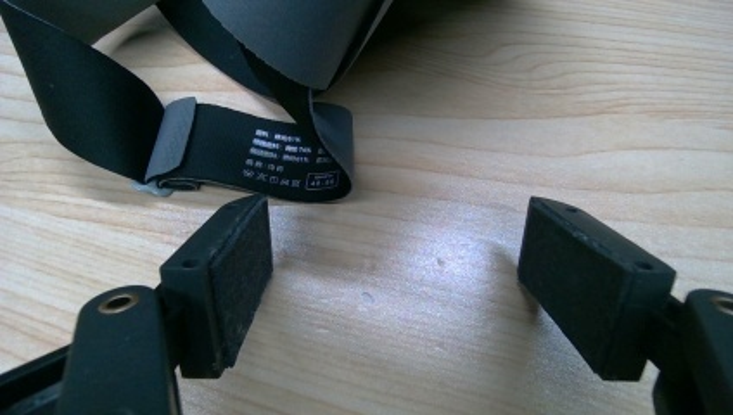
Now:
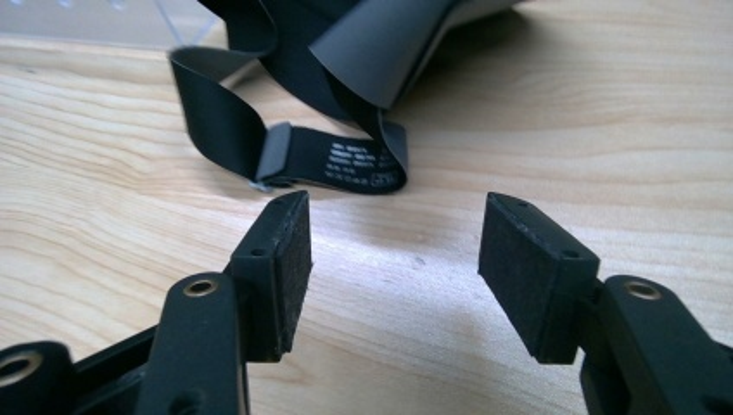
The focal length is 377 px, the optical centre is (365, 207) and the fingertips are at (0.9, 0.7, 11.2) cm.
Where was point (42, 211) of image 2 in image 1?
out of view
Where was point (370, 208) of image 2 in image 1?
[303, 221]
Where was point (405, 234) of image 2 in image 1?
[348, 258]
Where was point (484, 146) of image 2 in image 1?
[451, 137]
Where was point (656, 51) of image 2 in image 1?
[646, 27]
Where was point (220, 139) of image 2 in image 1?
[87, 121]
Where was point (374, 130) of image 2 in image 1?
[304, 117]
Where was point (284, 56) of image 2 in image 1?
[188, 5]
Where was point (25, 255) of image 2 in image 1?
out of view
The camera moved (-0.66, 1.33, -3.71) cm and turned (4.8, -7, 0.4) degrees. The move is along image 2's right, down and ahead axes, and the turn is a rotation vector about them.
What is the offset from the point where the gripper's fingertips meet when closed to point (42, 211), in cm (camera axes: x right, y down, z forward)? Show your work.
Match in image 1: out of view, so can't triangulate
Estimated depth ≈ 16.8 cm
Right of the camera ≈ -14.6 cm
Down from the camera ≈ 0.2 cm
Offset = (right, down, depth) − fingertips = (-14.6, 0.2, 16.8) − (0.9, 0.7, 11.2) = (-15.5, -0.5, 5.6) cm
Between the fingers? no
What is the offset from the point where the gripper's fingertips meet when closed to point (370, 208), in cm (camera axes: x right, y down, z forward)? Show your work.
Match in image 1: (303, 221)
Lens distortion: small
Corrected for the turn = (303, 221) rotated by (-4.8, 7, -0.4) degrees = (350, 253)
Disparity in y = 253 − 208 = 45 px
Pixels from centre = 253 − 207 = 46 px
Depth = (focal length × move down − pixels from centre × move ahead) ÷ disparity = (377 × 1.33 − 46 × (-3.71)) ÷ 45 = (501.41 − (-170.66)) ÷ 45 = 672.07 ÷ 45 = 14.9 cm
Right of the camera = (x − centre x) × depth ÷ focal length = (370 − 365) × 14.9 ÷ 377 = 0.2 cm
Down from the camera = (y − centre y) × depth ÷ focal length = (208 − 207) × 14.9 ÷ 377 = 0.0 cm
Offset = (right, down, depth) − fingertips = (0.2, 0.0, 14.9) − (0.9, 0.7, 11.2) = (-0.7, -0.7, 3.7) cm
Between the fingers? no
